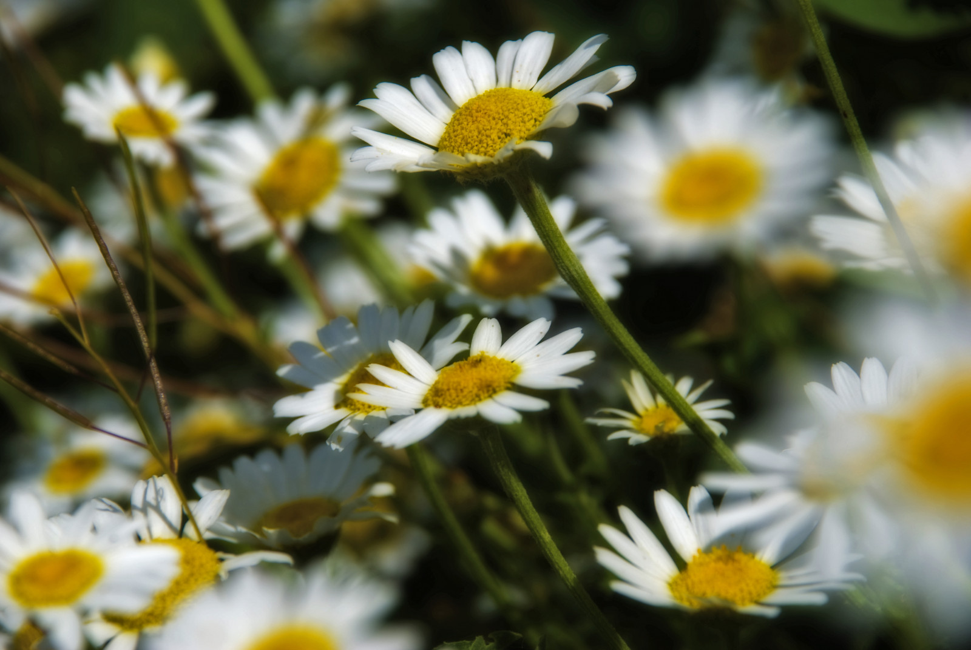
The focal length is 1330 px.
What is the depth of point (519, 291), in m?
0.22
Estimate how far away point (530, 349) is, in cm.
17.5
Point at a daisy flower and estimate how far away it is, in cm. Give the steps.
Pixel: (485, 106)
Endpoints: (354, 155), (630, 67)
Size in the image = √((630 − 354)² + (155 − 67)²) = 290 px
Physical size ≈ 3.8 cm
Distance from the camera = focal length × physical size / size in the image = 1330 × 3.8 / 290 = 17.4 cm
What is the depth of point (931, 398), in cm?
15.0
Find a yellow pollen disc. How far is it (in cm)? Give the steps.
Pixel: (177, 589)
Endpoints: (124, 630), (211, 549)
Size in the image = √((211 − 124)² + (630 − 549)²) = 119 px
Physical size ≈ 1.5 cm
Distance from the camera = focal length × physical size / size in the image = 1330 × 1.5 / 119 = 16.8 cm
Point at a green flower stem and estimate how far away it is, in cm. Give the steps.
Pixel: (604, 311)
Endpoints: (508, 174), (738, 471)
Size in the image = √((738 − 508)² + (471 − 174)²) = 376 px
Physical size ≈ 4.7 cm
Distance from the camera = focal length × physical size / size in the image = 1330 × 4.7 / 376 = 16.6 cm
